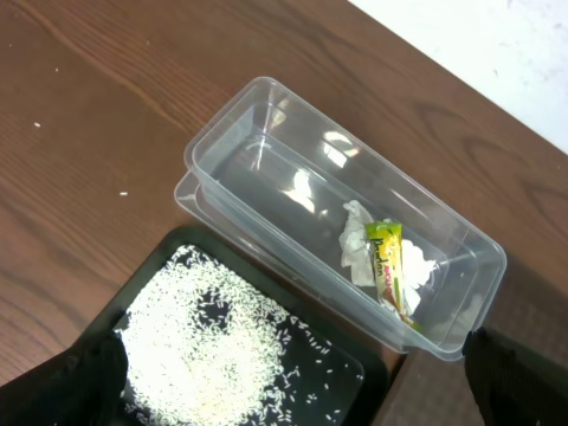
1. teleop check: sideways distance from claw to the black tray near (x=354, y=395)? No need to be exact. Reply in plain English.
7 cm right to line up with the black tray near (x=354, y=395).
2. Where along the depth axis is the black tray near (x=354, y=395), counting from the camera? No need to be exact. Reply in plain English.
Roughly 41 cm from the viewpoint.
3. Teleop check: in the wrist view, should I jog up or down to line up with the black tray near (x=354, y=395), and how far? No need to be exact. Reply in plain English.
28 cm down in the tool frame.
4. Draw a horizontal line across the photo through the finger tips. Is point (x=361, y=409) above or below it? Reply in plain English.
Point (x=361, y=409) appears below the finger tips in the photo.
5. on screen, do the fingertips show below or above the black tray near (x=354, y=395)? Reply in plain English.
The fingertips appear above the black tray near (x=354, y=395) in the photo.
